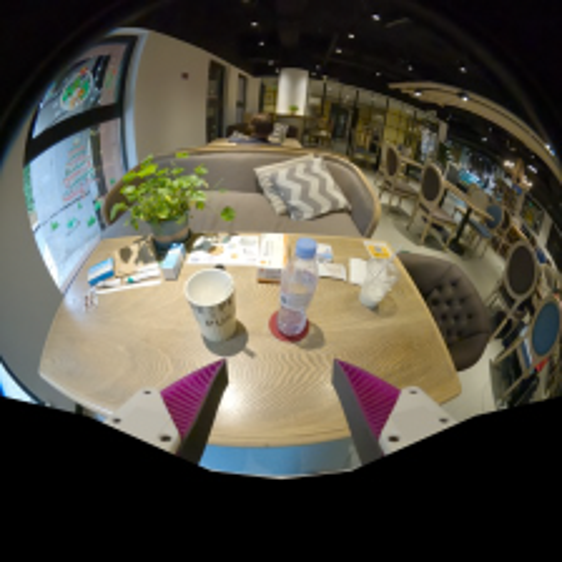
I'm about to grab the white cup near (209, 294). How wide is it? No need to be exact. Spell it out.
Seven centimetres.
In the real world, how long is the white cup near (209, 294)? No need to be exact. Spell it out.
Fourteen centimetres.
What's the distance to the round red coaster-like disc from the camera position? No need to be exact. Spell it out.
Forty-seven centimetres.
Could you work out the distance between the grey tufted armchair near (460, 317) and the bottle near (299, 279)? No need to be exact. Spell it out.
Eighty-six centimetres.
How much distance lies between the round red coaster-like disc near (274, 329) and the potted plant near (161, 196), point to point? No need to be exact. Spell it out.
Forty-six centimetres.
